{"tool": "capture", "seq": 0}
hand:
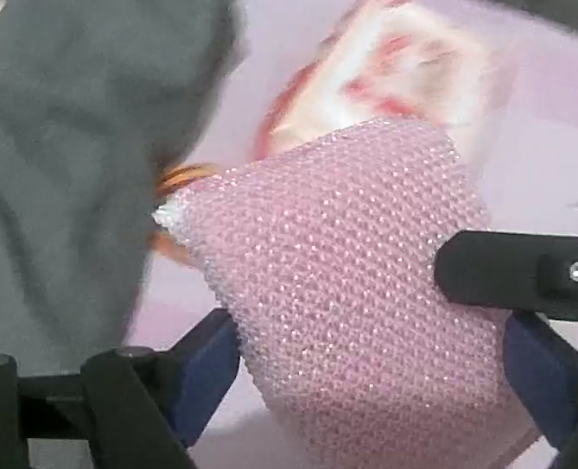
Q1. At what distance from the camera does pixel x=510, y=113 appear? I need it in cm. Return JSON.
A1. {"result_cm": 43.8}

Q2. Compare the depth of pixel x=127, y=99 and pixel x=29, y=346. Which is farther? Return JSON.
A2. {"result": "pixel x=127, y=99"}

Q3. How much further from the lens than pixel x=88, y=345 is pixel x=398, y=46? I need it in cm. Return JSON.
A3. {"result_cm": 10.7}

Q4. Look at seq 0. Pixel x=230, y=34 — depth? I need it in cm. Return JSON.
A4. {"result_cm": 36.4}

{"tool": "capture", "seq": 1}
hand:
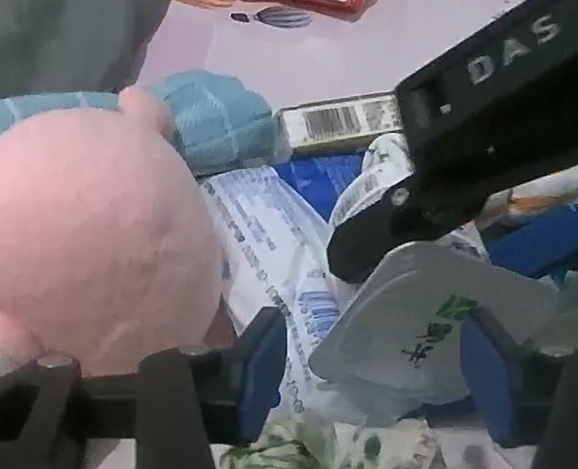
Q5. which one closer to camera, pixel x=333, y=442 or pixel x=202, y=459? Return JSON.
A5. {"result": "pixel x=202, y=459"}

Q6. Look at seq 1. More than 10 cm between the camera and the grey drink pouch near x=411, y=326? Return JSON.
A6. {"result": true}

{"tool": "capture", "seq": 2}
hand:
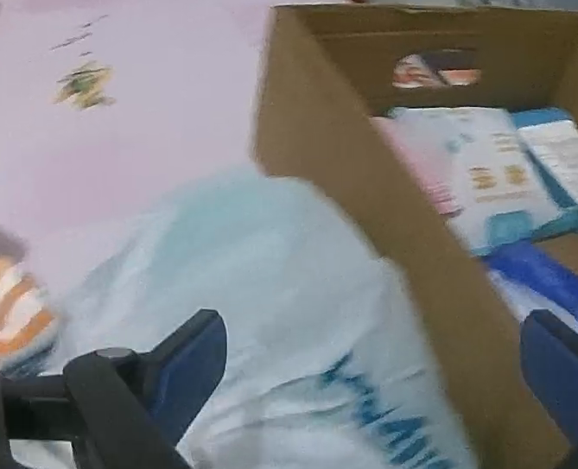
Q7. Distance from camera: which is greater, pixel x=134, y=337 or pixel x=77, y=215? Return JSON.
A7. {"result": "pixel x=77, y=215"}

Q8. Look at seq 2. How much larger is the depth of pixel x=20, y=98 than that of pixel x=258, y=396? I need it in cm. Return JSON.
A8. {"result_cm": 25.8}

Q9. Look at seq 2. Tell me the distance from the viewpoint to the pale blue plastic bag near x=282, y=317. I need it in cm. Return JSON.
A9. {"result_cm": 22.9}

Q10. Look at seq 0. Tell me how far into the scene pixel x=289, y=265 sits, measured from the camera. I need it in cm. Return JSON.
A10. {"result_cm": 14.4}

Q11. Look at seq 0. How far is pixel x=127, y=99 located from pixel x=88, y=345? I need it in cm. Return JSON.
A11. {"result_cm": 12.0}

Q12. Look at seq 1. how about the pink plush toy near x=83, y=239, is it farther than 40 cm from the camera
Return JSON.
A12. {"result": false}

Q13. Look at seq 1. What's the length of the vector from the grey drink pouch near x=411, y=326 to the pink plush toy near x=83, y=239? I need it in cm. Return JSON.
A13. {"result_cm": 9.8}

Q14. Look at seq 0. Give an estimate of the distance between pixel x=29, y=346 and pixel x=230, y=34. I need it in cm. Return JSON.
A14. {"result_cm": 21.3}

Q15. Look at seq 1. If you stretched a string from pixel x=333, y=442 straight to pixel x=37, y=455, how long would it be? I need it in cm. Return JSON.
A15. {"result_cm": 13.6}

